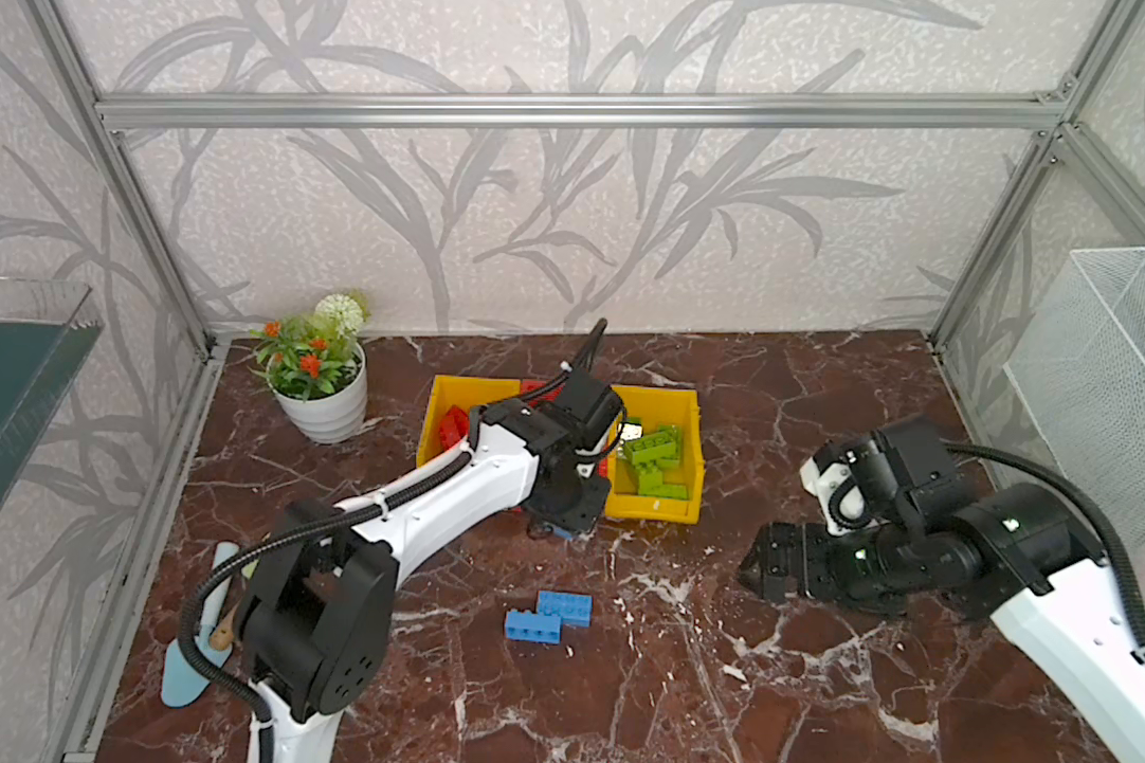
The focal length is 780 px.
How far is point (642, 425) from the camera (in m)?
1.081
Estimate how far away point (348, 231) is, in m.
1.120
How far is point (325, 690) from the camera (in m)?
0.510
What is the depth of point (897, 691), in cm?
88.1
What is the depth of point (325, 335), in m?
1.020
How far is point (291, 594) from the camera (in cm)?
54.5
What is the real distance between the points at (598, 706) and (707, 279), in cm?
65.2
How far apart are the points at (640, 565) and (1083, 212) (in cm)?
70.6
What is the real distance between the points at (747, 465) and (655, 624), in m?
0.280
